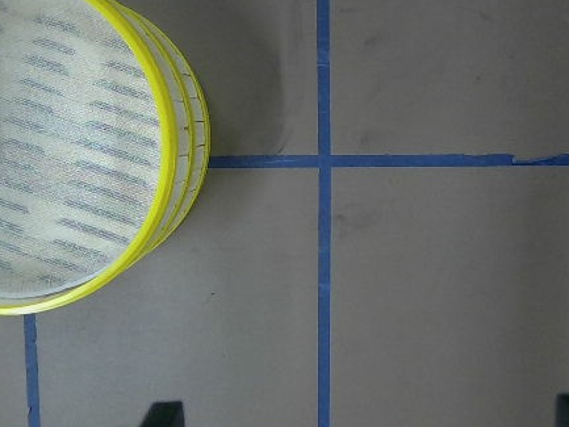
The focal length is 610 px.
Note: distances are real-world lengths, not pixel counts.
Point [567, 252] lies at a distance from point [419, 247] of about 4.8 in.
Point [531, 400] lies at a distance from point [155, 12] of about 17.4 in.
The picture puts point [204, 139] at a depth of 18.3 in.
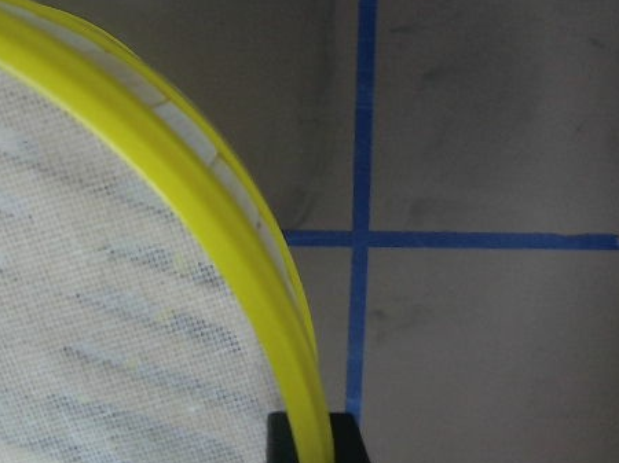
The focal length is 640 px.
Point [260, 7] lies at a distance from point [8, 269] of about 9.7 in.
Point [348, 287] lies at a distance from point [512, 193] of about 4.3 in.
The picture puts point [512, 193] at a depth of 14.9 in.
